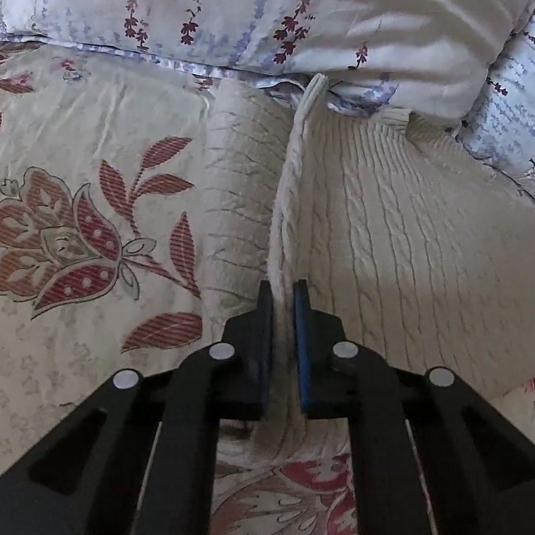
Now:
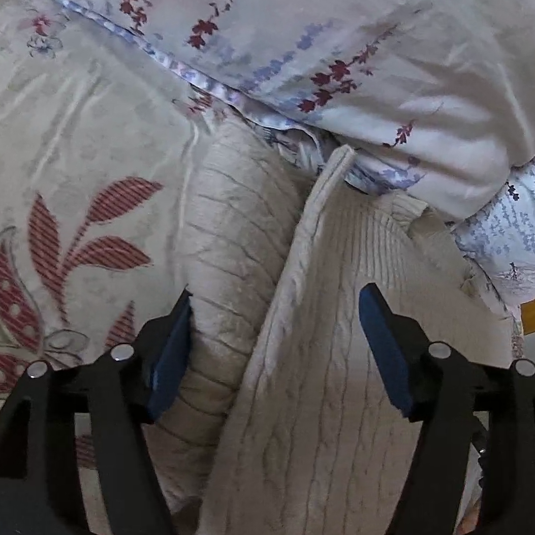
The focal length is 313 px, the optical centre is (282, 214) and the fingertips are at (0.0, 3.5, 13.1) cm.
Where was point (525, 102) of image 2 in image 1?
out of view
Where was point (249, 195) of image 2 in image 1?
[245, 120]
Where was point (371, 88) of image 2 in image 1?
[319, 28]
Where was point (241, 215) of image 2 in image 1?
[241, 134]
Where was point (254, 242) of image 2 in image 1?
[254, 151]
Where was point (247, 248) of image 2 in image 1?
[249, 154]
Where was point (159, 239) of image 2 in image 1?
[196, 171]
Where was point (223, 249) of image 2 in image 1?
[231, 157]
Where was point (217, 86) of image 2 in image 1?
[213, 69]
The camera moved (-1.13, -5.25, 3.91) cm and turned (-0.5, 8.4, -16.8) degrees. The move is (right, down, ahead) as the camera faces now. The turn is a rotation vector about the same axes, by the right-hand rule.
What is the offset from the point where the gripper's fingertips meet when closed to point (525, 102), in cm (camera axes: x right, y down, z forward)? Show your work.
Same point in image 1: out of view, so can't triangulate
Estimated depth: about 14.8 cm
Right of the camera: about 15.8 cm
Down from the camera: about -7.3 cm
From the fingertips = (right, down, depth) - fingertips = (15.8, -7.3, 14.8) - (0.0, 3.5, 13.1) = (15.8, -10.8, 1.7) cm
Would closing now pinch that exact spot? no
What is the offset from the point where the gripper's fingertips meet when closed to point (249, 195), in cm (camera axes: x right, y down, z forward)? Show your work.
Same point in image 1: (245, 120)
Lens distortion: small
Without the rotation = (245, 120) rotated by (0.5, -8.4, 16.8) degrees = (228, 101)
Parallax in y = 101 - 195 = -94 px
Pixels from centre = 101 - 214 = -113 px
Depth = (focal length * move down - pixels from centre * move ahead) / parallax = (313 * (-5.25) - (-113) * 3.91) / (-94) = (-1643.25 - (-441.83)) / (-94) = -1201.42 / (-94) = 12.8 cm
Right of the camera = (x - centre x) * depth / focal length = (249 - 282) * 12.8 / 313 = -1.3 cm
Down from the camera = (y - centre y) * depth / focal length = (195 - 214) * 12.8 / 313 = -0.8 cm
From the fingertips = (right, down, depth) - fingertips = (-1.3, -0.8, 12.8) - (0.0, 3.5, 13.1) = (-1.3, -4.3, -0.3) cm
Would closing now pinch that exact spot? no
